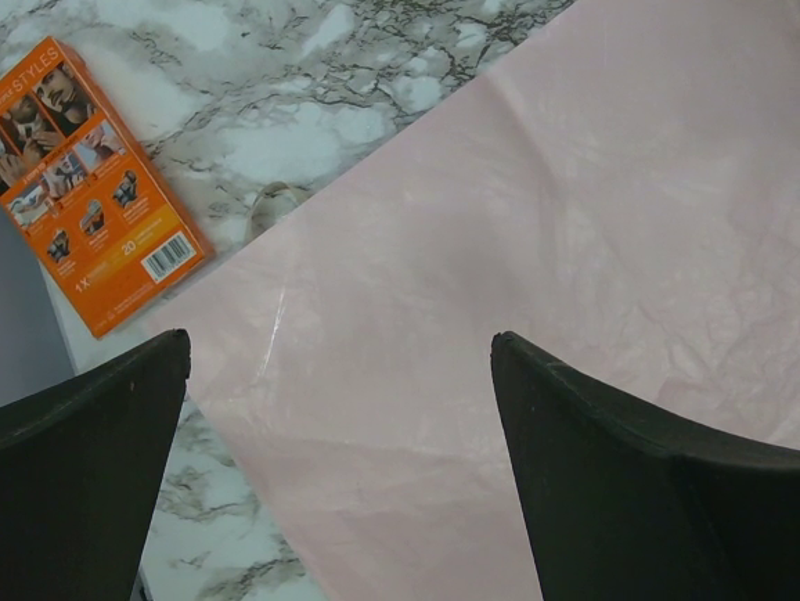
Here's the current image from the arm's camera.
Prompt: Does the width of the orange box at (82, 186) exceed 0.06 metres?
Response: yes

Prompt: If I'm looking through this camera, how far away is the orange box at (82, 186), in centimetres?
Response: approx. 35.2 centimetres

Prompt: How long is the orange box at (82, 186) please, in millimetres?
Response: approx. 175 millimetres

